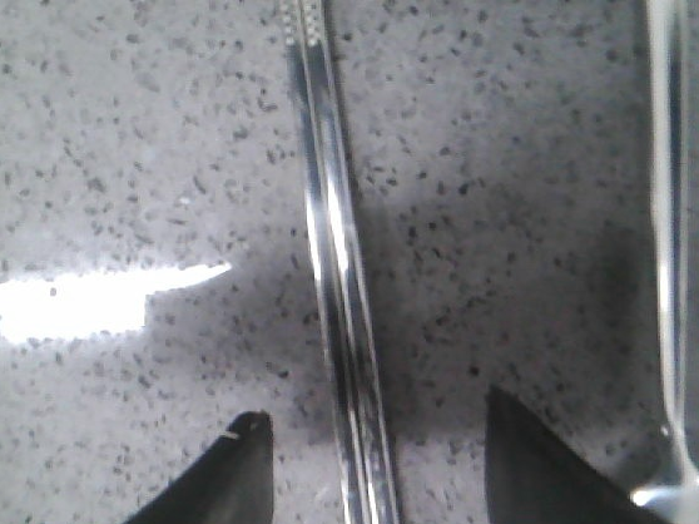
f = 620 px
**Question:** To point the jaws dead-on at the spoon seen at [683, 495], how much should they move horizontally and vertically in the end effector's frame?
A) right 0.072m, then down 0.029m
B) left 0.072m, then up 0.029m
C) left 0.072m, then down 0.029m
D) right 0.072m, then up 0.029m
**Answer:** A

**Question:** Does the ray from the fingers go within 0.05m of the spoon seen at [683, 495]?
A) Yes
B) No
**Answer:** B

